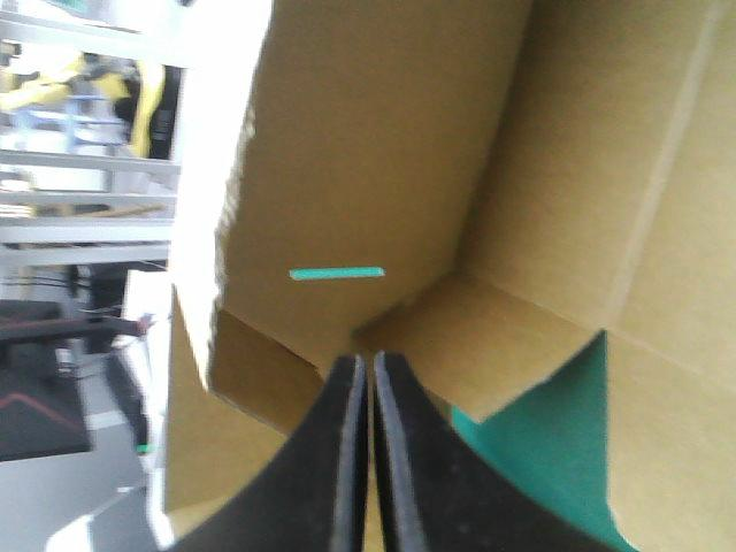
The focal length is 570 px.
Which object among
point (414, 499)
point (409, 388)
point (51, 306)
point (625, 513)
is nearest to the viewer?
point (414, 499)

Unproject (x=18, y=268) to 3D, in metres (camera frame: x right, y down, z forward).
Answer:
(-1.198, 0.073, 1.999)

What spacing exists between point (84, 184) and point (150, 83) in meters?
0.721

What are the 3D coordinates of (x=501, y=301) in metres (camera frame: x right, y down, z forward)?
(0.078, 0.031, 0.323)

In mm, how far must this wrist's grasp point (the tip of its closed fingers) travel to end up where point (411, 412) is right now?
30

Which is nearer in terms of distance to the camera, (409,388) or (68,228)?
(409,388)

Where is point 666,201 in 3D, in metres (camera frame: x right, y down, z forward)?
(0.134, -0.020, 0.254)

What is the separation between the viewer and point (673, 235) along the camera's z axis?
0.252 metres

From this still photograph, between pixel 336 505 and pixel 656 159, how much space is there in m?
0.244

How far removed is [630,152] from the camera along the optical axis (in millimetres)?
267

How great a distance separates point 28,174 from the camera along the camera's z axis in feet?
10.460

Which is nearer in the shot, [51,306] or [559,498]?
[559,498]

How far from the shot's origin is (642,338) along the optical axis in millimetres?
262

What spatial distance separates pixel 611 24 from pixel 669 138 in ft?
0.210

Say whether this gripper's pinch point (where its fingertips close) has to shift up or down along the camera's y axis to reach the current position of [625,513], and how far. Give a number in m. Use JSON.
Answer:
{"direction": "down", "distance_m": 0.093}

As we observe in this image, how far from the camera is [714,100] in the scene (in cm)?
23.8

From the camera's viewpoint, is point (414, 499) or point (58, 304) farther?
point (58, 304)

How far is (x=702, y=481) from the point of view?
24.2 centimetres

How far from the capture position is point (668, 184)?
0.832 ft

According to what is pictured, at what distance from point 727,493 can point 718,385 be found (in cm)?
4.4

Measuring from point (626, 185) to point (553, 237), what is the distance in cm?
4.5

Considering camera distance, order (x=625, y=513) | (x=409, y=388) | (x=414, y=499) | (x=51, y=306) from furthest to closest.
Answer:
(x=51, y=306) → (x=625, y=513) → (x=409, y=388) → (x=414, y=499)

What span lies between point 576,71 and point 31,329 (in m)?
1.612

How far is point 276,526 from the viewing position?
0.063m

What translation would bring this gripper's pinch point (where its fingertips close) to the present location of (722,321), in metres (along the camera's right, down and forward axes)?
(0.146, -0.001, 0.116)

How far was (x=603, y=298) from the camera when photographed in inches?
10.92

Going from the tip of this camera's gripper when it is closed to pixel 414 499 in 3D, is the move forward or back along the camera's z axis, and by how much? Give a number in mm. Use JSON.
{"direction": "back", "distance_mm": 52}
